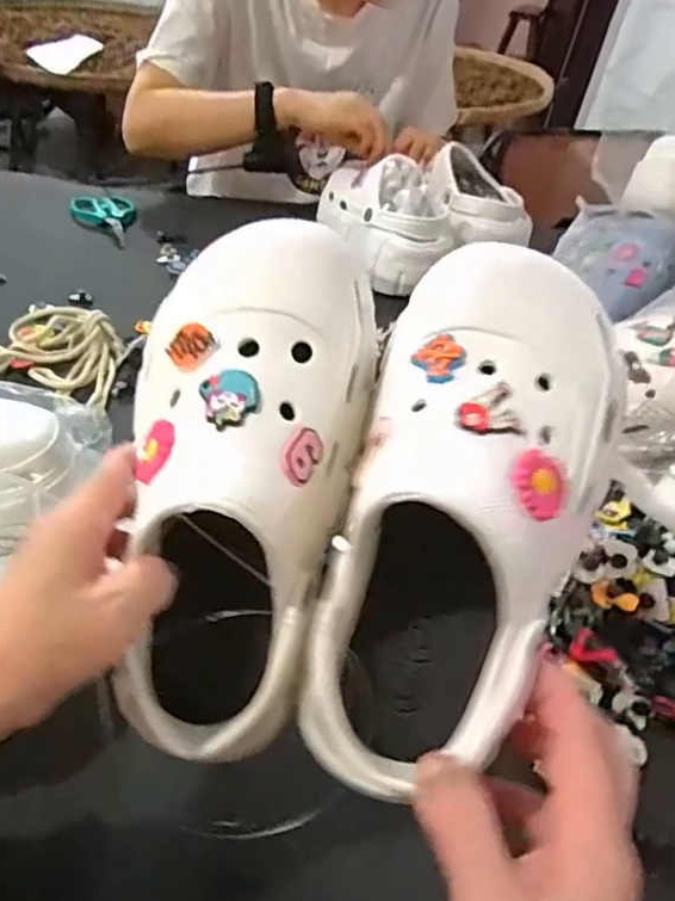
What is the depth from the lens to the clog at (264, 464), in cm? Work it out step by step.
Edge pixels: (288, 217), (181, 759)
Actual size parallel to the image plane ≈ 23.8 cm
Size in pixels = √((288 − 181)² + (759 − 217)²) = 552 px
Focal length ≈ 670 px
Depth = focal length × actual size / size in pixels = 670 × 23.8 / 552 = 28.9 cm
